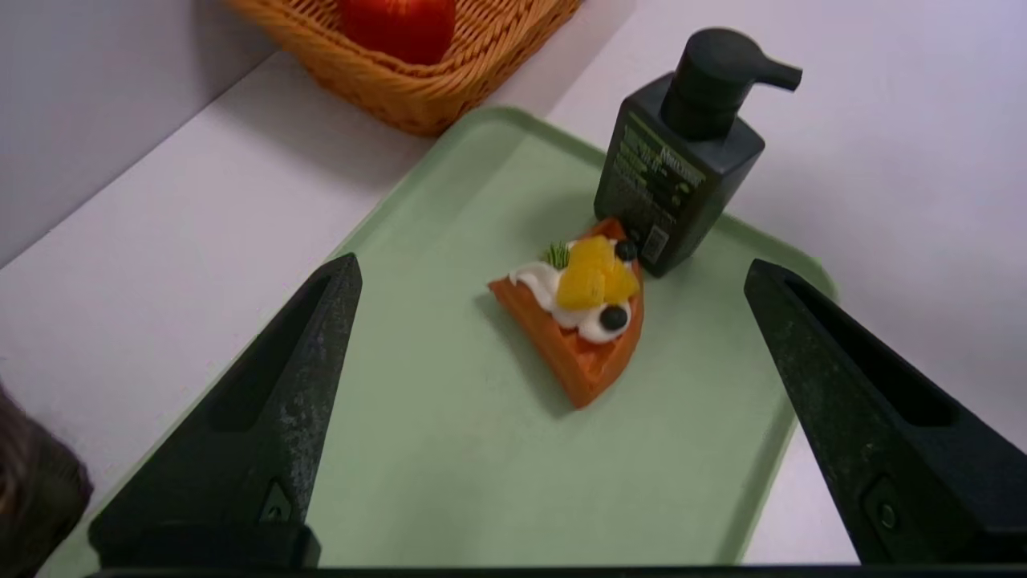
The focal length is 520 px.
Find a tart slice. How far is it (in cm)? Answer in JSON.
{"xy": [568, 295], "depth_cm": 25.2}
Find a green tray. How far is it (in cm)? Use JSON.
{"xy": [476, 476], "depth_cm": 26.4}
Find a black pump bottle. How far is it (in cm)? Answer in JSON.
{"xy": [686, 149], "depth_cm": 22.8}
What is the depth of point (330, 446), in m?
0.269
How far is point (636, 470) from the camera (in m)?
0.266
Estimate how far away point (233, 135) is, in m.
0.360
